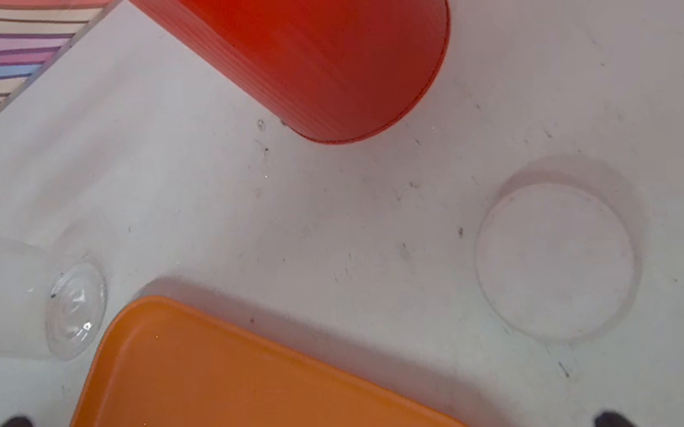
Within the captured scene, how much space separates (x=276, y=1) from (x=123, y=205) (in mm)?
211

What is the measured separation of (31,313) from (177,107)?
137 mm

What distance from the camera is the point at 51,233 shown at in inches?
14.99

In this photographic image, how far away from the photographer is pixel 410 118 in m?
0.27

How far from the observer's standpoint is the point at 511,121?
0.812 feet

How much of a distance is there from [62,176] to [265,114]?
17.3cm

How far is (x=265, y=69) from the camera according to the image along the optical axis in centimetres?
21.7

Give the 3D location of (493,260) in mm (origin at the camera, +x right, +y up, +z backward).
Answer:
(57, -15, -224)

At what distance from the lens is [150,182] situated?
0.35 metres

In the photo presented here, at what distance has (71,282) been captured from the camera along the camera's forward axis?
33.5 centimetres

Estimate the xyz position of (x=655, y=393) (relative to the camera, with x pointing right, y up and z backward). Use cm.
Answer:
(10.3, -5.3, -20.1)

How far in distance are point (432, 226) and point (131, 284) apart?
0.601ft

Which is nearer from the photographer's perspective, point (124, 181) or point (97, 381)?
point (97, 381)

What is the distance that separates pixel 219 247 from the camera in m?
0.31

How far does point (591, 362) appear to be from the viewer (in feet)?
0.69

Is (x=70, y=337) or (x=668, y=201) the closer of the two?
(x=668, y=201)

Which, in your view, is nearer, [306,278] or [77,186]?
[306,278]
